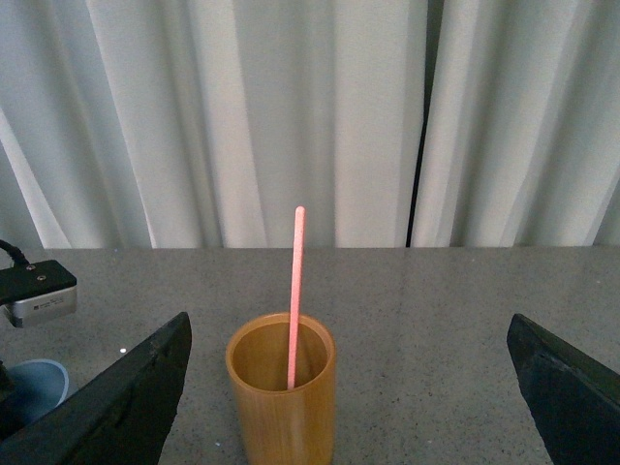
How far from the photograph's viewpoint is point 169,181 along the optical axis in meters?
0.599

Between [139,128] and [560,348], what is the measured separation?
574mm

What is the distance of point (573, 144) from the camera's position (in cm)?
58.6

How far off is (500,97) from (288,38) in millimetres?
312

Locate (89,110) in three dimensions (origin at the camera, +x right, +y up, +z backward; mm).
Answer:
(-340, 195, -589)

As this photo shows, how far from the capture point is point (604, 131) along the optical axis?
54.9 centimetres

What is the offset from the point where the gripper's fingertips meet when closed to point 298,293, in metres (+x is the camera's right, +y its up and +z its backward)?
(-0.017, -0.021, -0.203)

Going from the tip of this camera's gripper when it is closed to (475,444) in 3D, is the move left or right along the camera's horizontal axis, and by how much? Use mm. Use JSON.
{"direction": "right", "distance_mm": 144}

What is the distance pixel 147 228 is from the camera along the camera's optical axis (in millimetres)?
660

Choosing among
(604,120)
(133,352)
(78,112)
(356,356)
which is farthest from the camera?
(78,112)

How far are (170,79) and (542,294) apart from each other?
23.75 inches

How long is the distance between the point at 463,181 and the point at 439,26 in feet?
0.769

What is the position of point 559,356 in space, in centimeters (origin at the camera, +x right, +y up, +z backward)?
(5.3, -2.5, -8.1)

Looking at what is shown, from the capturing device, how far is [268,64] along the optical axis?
1.646 ft

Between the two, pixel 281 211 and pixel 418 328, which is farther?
pixel 281 211

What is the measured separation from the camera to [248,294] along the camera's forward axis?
1.810 feet

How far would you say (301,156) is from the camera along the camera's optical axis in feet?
1.941

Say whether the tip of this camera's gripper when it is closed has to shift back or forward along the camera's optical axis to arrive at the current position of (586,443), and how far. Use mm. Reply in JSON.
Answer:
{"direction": "back", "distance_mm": 25}

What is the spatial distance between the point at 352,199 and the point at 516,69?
28.8 cm

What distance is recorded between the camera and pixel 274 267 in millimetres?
609

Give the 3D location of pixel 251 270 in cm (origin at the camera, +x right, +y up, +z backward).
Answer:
(-9.2, -5.2, -60.5)

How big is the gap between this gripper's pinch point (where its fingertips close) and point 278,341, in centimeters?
23.1

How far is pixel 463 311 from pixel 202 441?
0.354 meters

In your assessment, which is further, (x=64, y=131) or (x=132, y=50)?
(x=64, y=131)

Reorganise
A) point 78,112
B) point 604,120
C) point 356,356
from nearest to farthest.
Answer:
point 356,356
point 604,120
point 78,112

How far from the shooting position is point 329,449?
323 millimetres
